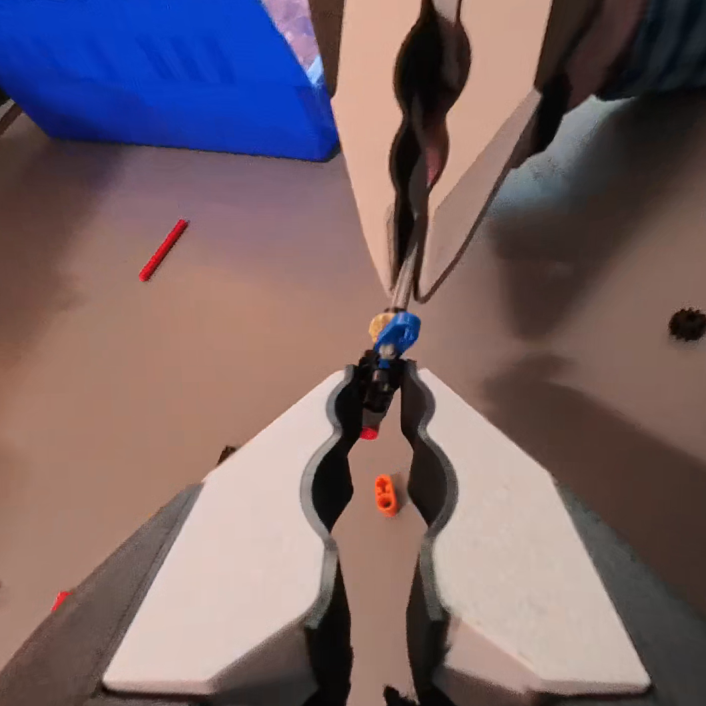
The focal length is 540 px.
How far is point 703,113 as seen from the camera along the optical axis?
0.933 feet

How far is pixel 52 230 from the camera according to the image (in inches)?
15.68

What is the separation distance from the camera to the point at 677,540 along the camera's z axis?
0.563 ft

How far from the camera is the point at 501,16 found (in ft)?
0.540

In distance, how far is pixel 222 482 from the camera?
93 millimetres

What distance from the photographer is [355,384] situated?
130mm

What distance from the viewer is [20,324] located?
0.347 meters

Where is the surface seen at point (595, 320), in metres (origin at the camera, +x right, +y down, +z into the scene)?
(0.106, -0.011, 0.232)

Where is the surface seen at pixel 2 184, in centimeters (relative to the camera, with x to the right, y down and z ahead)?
(-26.7, -12.1, 45.3)

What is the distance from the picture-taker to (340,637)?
18.1 centimetres

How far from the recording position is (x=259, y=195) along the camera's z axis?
353 mm
